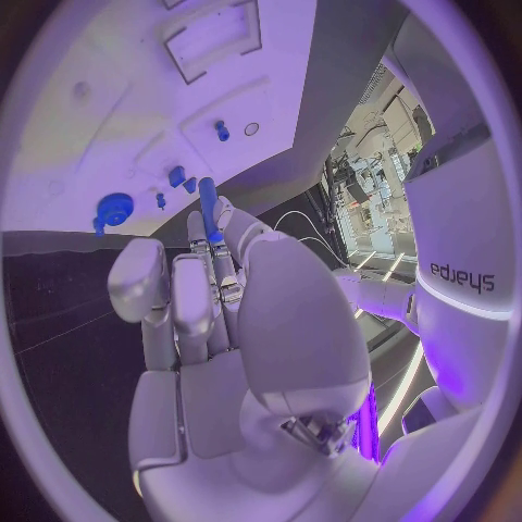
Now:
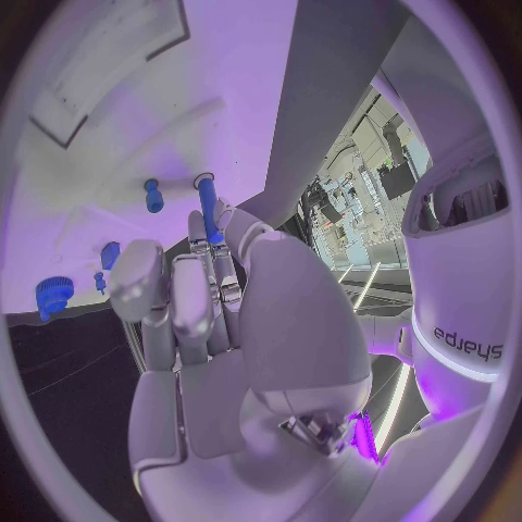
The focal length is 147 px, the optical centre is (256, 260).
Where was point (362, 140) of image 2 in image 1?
[393, 121]
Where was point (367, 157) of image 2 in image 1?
[397, 139]
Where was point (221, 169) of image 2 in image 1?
[263, 122]
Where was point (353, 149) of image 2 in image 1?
[384, 129]
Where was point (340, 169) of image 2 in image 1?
[370, 148]
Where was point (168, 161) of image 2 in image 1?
[232, 111]
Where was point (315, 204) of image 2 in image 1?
[342, 182]
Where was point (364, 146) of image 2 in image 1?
[395, 127]
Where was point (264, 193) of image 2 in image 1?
[292, 150]
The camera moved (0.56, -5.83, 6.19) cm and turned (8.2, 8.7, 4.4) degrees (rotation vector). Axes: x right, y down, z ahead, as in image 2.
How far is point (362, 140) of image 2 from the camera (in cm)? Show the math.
Match in image 1: (393, 121)
Lens distortion: too large to triangulate
Depth ≈ 147.4 cm
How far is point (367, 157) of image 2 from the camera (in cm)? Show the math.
Match in image 1: (397, 139)
Lens distortion: too large to triangulate
Depth ≈ 155.9 cm
